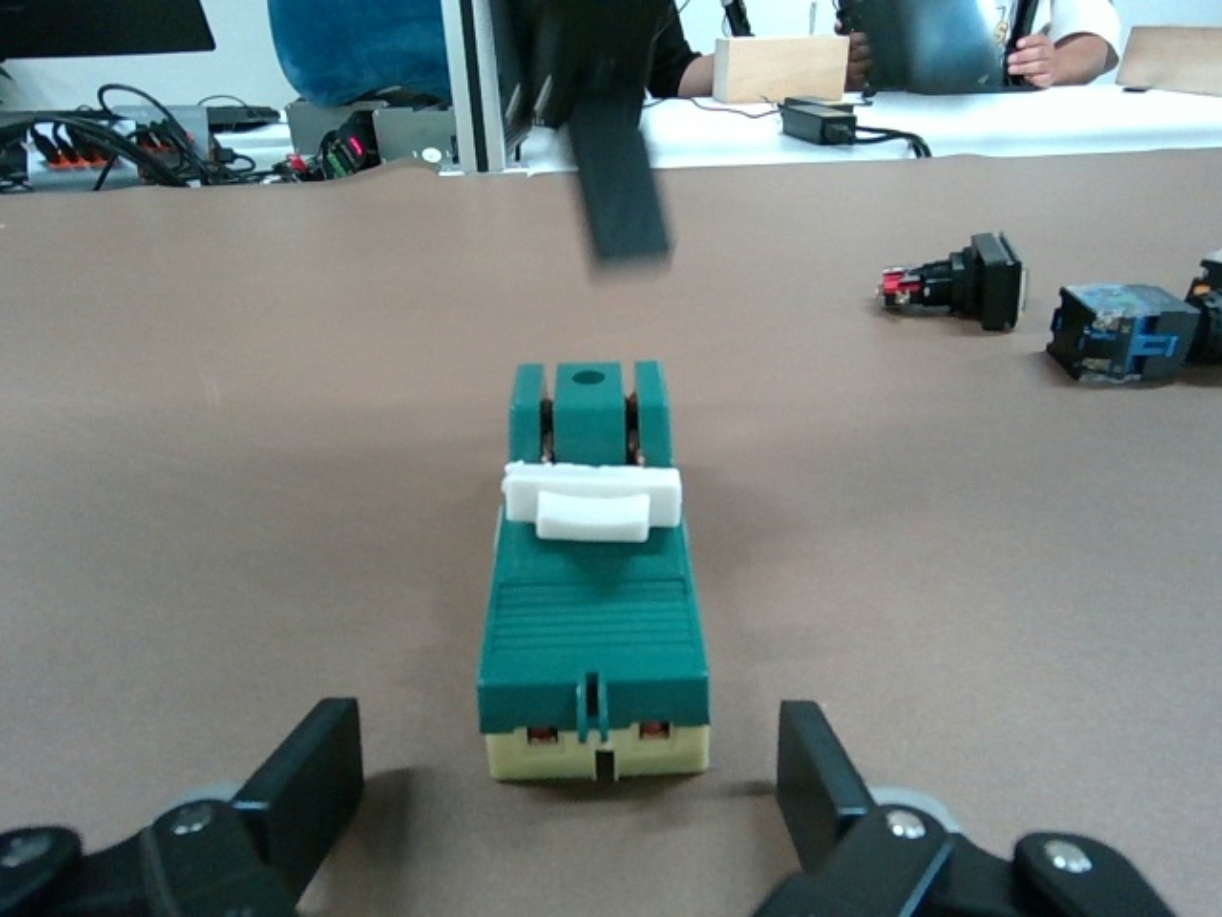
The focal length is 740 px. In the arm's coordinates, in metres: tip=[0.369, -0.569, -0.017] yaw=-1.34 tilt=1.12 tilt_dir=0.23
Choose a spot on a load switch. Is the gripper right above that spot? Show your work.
Load switch: at (592, 614)
Spot straight below the gripper: (570, 746)
Gap right in the image ≈ 0.007 m
Gap up in the image ≈ 0.003 m
Image right, in the arm's axes = (cos(yaw), sin(yaw)) = (cos(-1.34), sin(-1.34)) = (0.229, -0.973)
Image up, in the arm's axes = (-sin(yaw), cos(yaw)) = (0.973, 0.229)
Move = gap right × image right + gap up × image up = 0.007 × (0.229, -0.973) + 0.003 × (0.973, 0.229) = (0.005, -0.006) m
New position = tip + move = (0.369, -0.569) + (0.005, -0.006) = (0.374, -0.575) m
Distance to move = √(0.005² + (-0.006)²) = 0.008 m
Lined up (within 0.02 m)? 0.008 < 0.02, so yes
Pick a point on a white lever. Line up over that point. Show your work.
White lever: at (589, 501)
Spot straight below the gripper: (570, 746)
Gap right in the image ≈ 0.006 m
Gap up in the image ≈ 0.024 m
Image right, in the arm's axes = (cos(yaw), sin(yaw)) = (cos(-1.34), sin(-1.34)) = (0.229, -0.973)
Image up, in the arm's axes = (-sin(yaw), cos(yaw)) = (0.973, 0.229)
Move = gap right × image right + gap up × image up = 0.006 × (0.229, -0.973) + 0.024 × (0.973, 0.229) = (0.025, 0.000) m
New position = tip + move = (0.369, -0.569) + (0.025, 0.000) = (0.394, -0.569) m
Distance to move = √(0.025² + 0.000²) = 0.025 m
Lined up to begin with (within 0.02 m)? 0.025 ≥ 0.02, so no
